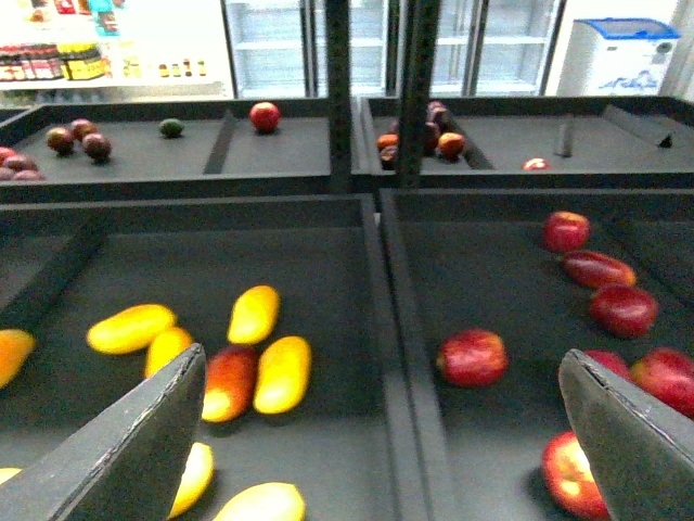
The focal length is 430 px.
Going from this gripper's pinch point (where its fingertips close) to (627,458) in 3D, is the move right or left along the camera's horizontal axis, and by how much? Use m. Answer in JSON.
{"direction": "right", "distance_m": 0.044}

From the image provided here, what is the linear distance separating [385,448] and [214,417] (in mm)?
210

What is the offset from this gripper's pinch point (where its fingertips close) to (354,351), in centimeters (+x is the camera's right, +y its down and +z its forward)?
(0.2, 10.4, 53.9)

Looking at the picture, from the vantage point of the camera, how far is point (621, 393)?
8.2 cm

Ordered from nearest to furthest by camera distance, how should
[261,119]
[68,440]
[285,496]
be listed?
1. [68,440]
2. [285,496]
3. [261,119]

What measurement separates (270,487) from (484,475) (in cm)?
23.5

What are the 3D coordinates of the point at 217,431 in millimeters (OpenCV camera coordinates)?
(-159, 203, 527)

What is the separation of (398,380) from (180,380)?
0.457 meters

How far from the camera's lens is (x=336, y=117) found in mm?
838

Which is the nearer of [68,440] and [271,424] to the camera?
[68,440]

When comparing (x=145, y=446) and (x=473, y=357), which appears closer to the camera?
(x=145, y=446)

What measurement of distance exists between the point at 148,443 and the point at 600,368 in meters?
0.089

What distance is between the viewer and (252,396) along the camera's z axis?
558 mm

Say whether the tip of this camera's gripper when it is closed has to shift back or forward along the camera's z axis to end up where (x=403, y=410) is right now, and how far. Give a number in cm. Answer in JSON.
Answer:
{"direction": "forward", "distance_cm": 38.1}

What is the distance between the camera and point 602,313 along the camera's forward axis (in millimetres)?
662

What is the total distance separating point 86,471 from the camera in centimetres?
6.3

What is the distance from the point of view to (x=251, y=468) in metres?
0.489

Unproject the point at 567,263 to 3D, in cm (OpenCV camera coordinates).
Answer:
(40.6, -0.5, 79.1)

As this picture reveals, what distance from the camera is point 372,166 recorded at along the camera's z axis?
38.42 inches

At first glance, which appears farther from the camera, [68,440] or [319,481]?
[319,481]

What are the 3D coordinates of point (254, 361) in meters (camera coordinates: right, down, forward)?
(-0.127, 0.132, 0.590)

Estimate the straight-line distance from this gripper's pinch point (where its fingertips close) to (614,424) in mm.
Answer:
48

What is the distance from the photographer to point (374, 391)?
578mm

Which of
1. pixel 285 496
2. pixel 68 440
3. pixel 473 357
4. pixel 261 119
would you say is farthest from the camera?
pixel 261 119

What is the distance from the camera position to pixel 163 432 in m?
0.080
